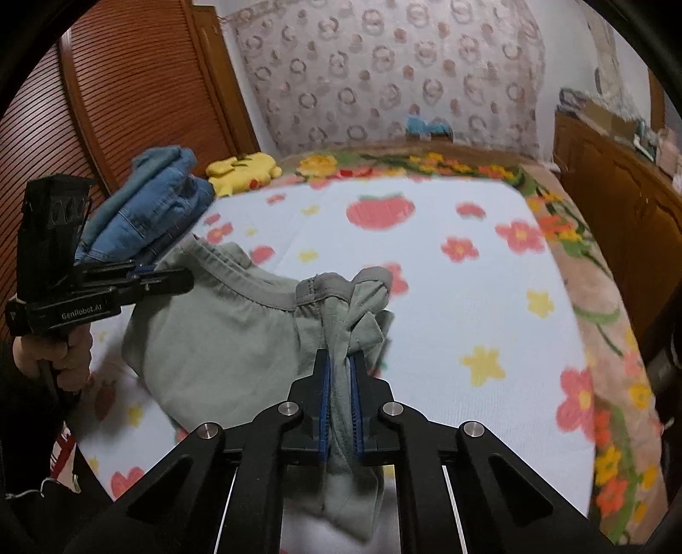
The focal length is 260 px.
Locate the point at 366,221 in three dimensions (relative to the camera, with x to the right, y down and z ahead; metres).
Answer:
(0.031, -0.082, 0.291)

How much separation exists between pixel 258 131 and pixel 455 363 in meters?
2.462

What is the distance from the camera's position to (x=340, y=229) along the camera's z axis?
290mm

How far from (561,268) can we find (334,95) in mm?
1866

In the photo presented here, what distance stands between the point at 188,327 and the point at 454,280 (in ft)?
0.690

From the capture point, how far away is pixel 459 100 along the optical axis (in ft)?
4.340

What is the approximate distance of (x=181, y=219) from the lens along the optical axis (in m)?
0.346

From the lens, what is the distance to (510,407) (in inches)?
4.96

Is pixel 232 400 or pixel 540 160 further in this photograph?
pixel 540 160

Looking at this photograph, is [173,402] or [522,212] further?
[522,212]

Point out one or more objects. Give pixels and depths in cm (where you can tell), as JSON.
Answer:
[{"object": "louvred wooden door", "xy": [106, 98]}, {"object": "pants", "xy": [212, 341], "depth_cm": 17.1}, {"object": "yellow plush toy", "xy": [242, 168], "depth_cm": 104.3}]

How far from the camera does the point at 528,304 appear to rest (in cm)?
17.3

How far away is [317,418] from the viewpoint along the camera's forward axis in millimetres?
79

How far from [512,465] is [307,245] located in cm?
26.5

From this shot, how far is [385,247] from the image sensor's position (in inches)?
10.01

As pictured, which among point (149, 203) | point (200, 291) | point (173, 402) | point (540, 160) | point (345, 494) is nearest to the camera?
point (345, 494)

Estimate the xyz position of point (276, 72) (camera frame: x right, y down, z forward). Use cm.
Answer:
(-47.1, -172.3, 149.7)

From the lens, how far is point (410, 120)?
1.573 metres
